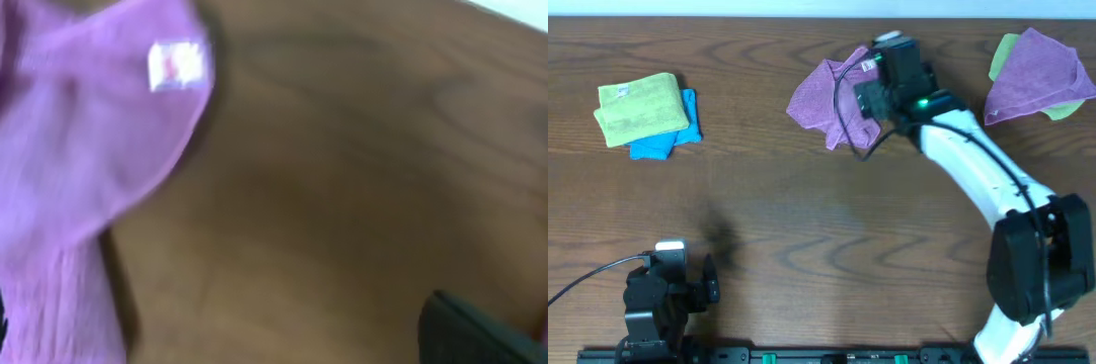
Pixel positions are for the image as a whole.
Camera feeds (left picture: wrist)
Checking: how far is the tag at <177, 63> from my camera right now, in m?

0.268

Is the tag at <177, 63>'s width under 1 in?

no

